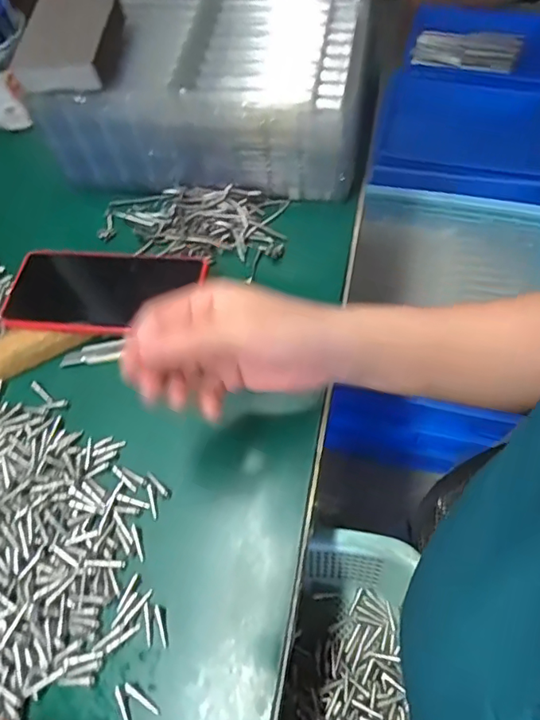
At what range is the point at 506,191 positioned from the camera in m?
1.182

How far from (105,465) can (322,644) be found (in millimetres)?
231

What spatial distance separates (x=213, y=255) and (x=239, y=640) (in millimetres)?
302

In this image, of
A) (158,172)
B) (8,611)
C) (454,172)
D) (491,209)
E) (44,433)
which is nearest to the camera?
(8,611)

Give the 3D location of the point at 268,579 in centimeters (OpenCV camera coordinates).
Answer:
(-0.1, 14.1, 34.0)

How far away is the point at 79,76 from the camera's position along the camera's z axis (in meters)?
0.422

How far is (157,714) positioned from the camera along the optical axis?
1.022 feet

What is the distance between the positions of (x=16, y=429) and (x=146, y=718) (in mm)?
217

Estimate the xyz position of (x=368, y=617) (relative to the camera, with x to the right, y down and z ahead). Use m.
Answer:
(0.083, 0.218, 0.448)

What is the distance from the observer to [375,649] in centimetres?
43.3

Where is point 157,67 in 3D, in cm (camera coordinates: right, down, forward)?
(-9.2, -24.0, 44.5)

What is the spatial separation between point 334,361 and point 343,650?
0.858 feet

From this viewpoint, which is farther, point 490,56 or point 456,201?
point 490,56

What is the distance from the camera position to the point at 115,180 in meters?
0.506

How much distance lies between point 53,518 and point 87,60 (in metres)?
0.343

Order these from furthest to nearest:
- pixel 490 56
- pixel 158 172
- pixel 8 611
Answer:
pixel 490 56, pixel 158 172, pixel 8 611

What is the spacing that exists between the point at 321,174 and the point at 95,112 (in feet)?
0.632

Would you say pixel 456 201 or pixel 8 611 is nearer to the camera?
pixel 8 611

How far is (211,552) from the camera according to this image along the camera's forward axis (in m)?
0.356

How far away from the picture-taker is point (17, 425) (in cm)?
40.5

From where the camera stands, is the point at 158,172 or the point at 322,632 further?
the point at 158,172

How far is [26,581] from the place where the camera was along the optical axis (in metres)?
0.339

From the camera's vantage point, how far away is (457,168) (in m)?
1.211
